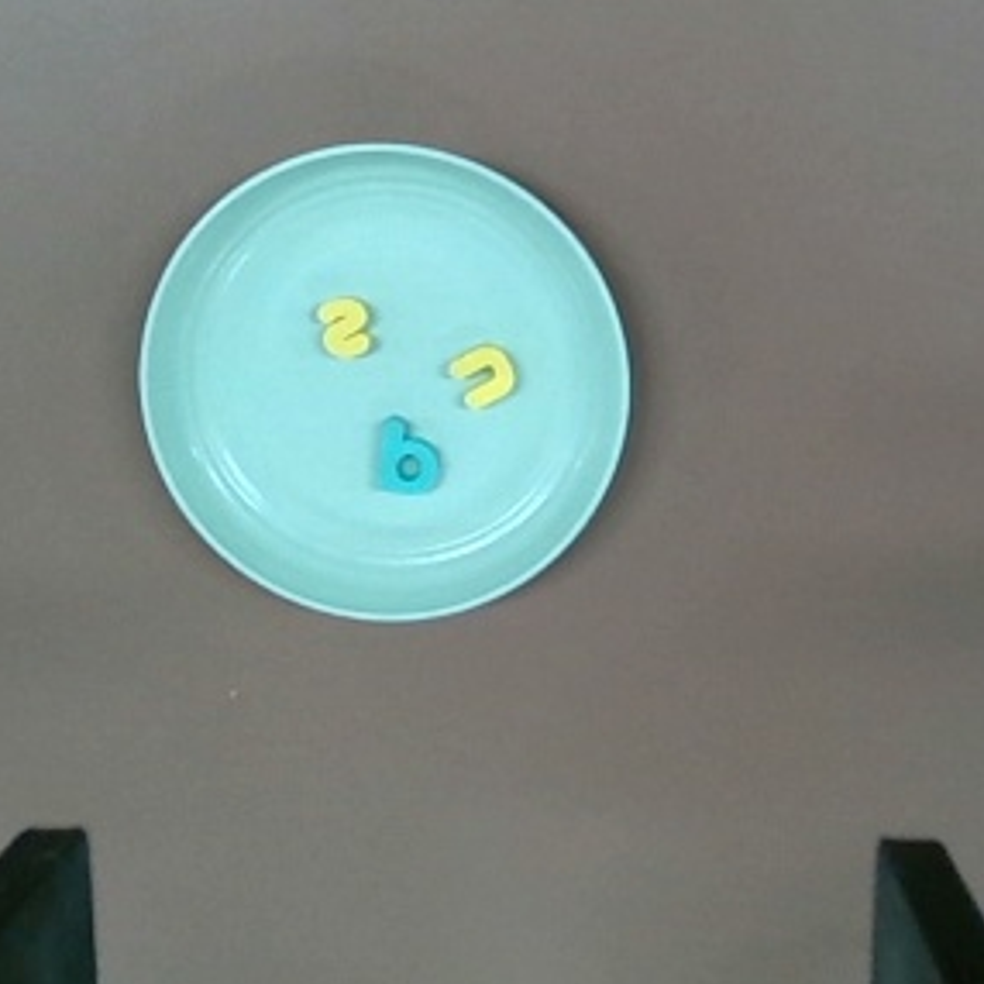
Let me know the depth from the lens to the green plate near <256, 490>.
56.6 centimetres
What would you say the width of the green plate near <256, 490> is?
20.0 centimetres
